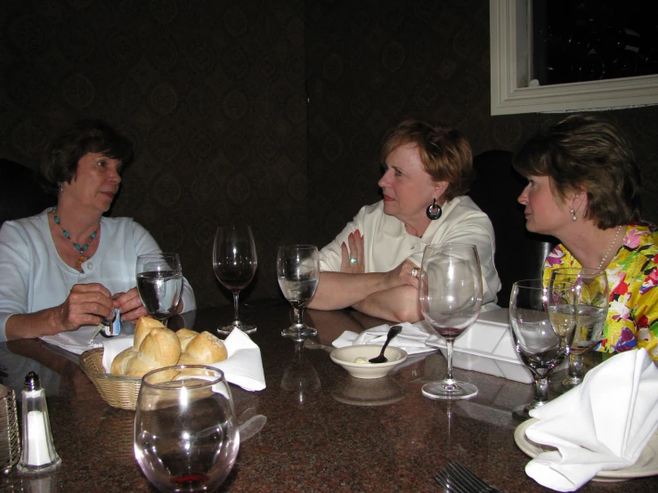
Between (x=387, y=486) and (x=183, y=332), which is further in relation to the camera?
(x=183, y=332)

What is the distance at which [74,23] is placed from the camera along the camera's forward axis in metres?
2.83

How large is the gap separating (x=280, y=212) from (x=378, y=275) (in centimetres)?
196

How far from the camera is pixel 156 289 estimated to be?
1.15 meters

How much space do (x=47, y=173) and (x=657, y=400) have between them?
2.15 m

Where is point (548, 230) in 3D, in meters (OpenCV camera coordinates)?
(0.73, -0.05, 1.96)

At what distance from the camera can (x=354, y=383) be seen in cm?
104

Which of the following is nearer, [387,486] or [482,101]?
[387,486]

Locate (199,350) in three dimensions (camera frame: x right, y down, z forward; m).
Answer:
(-0.21, 0.17, 0.96)

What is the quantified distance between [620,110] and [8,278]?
2416 millimetres

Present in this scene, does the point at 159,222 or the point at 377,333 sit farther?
the point at 159,222

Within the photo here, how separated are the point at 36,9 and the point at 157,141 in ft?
2.68

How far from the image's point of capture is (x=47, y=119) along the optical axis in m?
2.78

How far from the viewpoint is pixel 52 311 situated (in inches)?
59.4

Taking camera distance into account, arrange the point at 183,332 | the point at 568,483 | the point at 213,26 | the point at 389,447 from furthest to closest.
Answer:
the point at 213,26
the point at 183,332
the point at 389,447
the point at 568,483

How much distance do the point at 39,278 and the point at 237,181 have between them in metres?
1.66

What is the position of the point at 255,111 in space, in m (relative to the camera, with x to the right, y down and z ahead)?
(-0.45, -0.82, 3.61)

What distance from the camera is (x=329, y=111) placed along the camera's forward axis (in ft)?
12.3

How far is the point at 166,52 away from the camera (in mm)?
3178

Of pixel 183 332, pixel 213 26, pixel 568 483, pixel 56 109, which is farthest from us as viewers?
pixel 213 26

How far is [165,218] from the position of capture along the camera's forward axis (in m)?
3.27

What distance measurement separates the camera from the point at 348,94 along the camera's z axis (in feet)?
11.9

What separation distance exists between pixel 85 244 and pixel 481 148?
190 cm
